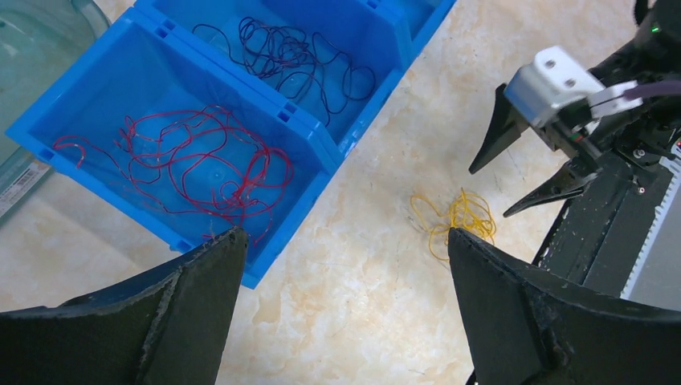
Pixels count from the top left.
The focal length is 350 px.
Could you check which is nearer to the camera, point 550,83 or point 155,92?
point 550,83
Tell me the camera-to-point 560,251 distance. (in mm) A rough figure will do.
about 456 mm
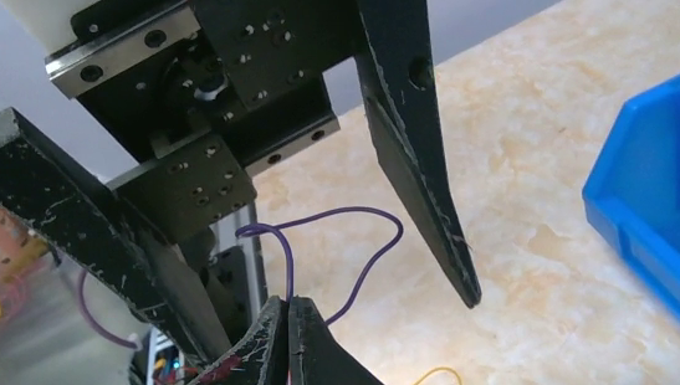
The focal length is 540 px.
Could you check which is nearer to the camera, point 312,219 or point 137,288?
point 137,288
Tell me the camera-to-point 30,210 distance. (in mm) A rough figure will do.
about 141 mm
